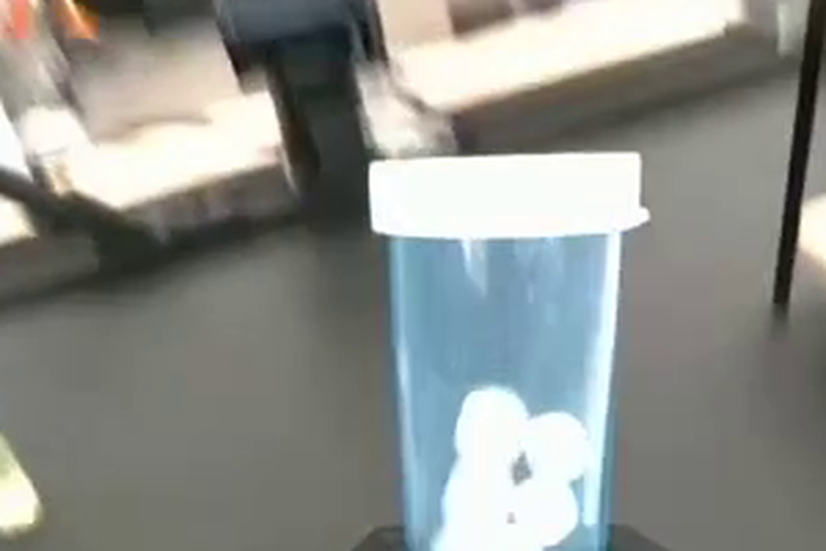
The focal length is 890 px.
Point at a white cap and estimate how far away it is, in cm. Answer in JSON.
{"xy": [496, 196], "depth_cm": 8.2}
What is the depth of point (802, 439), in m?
0.374
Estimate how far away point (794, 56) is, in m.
0.623
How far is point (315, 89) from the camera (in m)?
0.536
